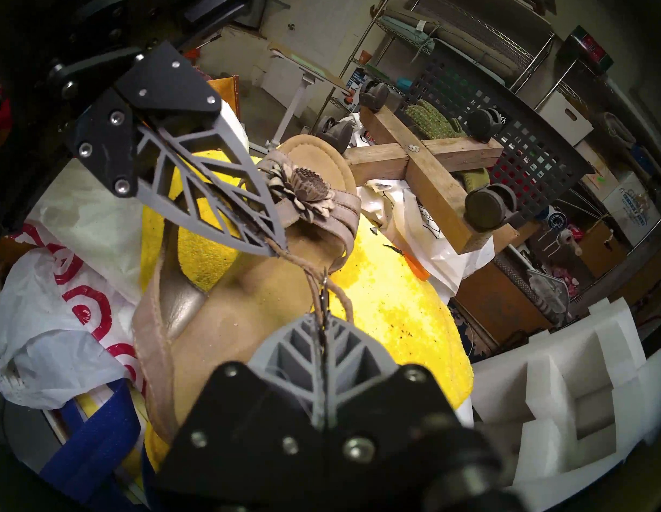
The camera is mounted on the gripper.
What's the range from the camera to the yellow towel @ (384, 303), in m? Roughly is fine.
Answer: approx. 0.25 meters
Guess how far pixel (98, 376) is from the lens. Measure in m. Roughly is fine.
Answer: approx. 0.12 meters
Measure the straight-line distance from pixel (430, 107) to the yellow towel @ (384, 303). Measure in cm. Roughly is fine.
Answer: approx. 43 centimeters
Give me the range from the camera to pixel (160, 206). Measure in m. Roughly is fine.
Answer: approx. 0.11 meters
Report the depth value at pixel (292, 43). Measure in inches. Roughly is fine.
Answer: approx. 108 inches
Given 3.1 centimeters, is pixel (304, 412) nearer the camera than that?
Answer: no
